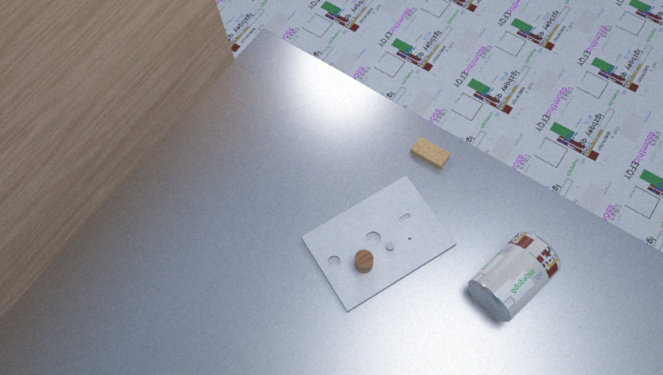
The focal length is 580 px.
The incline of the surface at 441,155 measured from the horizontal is 0 deg.
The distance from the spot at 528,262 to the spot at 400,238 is 7 in.
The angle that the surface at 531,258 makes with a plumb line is 90 deg.
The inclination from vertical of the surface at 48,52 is 0 deg.
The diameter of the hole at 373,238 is 1 in.
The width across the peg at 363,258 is 1 in.
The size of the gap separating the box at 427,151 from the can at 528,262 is 6 in.
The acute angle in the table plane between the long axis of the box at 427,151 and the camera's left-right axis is 34 deg.
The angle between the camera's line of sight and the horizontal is 67 deg.
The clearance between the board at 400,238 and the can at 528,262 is 2 in.
